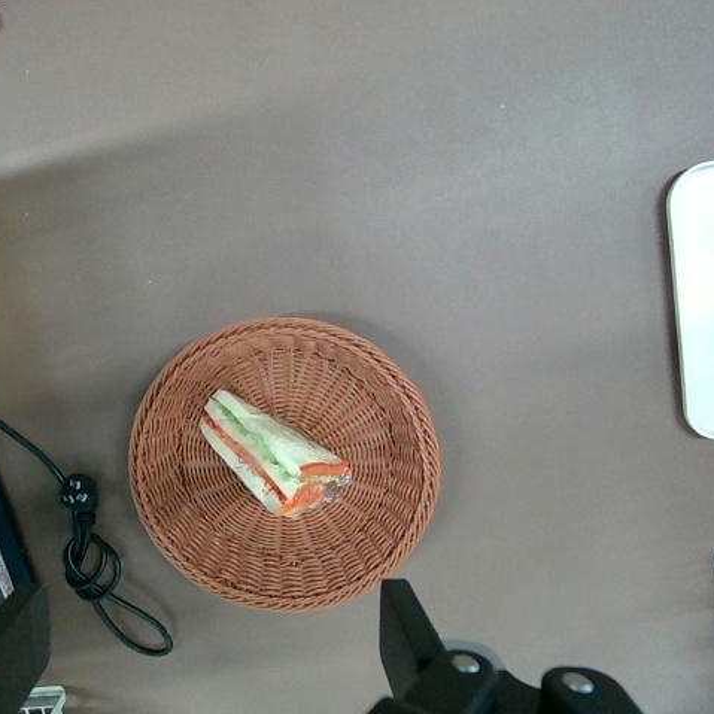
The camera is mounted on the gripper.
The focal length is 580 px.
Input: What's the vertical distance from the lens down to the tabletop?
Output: approx. 56.5 centimeters
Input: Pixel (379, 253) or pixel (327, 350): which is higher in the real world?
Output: pixel (327, 350)
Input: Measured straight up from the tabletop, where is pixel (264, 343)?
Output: approx. 3.9 centimeters
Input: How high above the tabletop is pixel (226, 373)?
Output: approx. 2.2 centimeters
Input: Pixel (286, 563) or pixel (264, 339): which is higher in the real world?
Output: pixel (264, 339)
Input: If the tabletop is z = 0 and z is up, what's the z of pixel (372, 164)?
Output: approx. 0.0 centimeters
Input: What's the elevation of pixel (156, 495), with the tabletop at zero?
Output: approx. 3.6 centimeters
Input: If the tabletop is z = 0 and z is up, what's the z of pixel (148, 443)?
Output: approx. 4.3 centimeters
